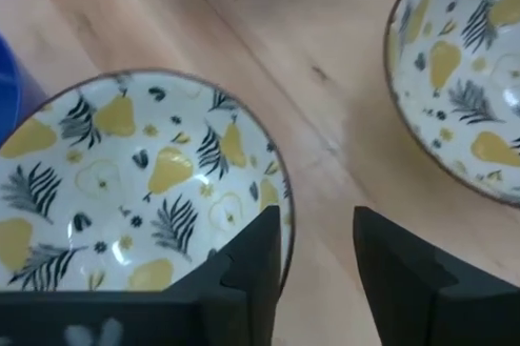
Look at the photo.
If a printed copy of the photo were rotated by 180 degrees once, where would the pear-print bowl at pixel (134,174) be, right or left? -> right
If a marble started at the patterned bowl at pixel (501,40) and rolled straight toward the left edge of the photo, would it cross the photo's centre line? -> yes
